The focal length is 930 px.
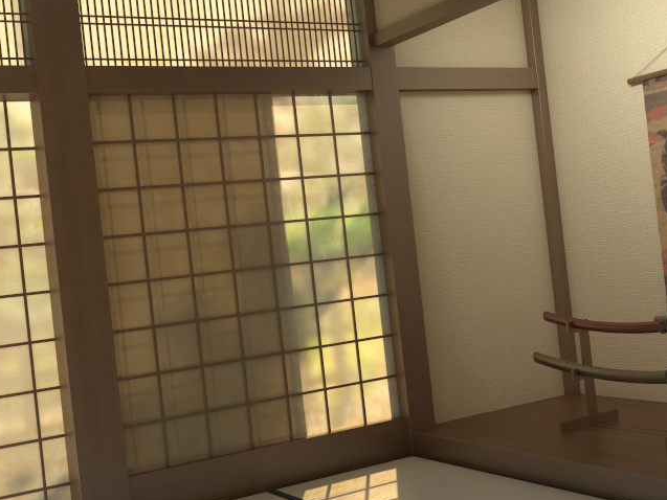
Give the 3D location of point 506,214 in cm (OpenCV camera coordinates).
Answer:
(114, -23, 626)

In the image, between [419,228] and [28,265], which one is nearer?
[28,265]

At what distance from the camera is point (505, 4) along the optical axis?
6.37 m

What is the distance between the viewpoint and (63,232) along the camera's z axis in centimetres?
459

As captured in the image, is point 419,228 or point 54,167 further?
point 419,228

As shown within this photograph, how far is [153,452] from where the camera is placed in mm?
4875

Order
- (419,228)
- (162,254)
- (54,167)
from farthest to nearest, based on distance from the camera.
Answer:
(419,228) → (162,254) → (54,167)

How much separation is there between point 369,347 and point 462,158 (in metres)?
1.41

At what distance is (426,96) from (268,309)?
1.76m

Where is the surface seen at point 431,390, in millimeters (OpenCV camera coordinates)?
(610, 878, 5852)

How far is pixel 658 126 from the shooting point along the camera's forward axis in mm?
5690

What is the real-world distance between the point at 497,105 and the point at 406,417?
85.7 inches

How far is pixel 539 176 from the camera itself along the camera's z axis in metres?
6.45

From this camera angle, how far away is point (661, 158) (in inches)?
224

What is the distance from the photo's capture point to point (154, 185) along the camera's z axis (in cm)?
496

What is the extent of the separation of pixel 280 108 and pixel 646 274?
2491 millimetres

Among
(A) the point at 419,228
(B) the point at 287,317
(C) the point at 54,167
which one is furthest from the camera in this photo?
(A) the point at 419,228

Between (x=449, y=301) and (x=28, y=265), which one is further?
(x=449, y=301)

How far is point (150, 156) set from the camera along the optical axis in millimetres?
4963

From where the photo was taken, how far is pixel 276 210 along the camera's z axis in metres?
5.36

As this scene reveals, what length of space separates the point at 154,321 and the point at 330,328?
1.11m

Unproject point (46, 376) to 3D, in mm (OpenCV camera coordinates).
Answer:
(-1479, 651, 4707)

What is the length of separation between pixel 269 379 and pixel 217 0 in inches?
85.5
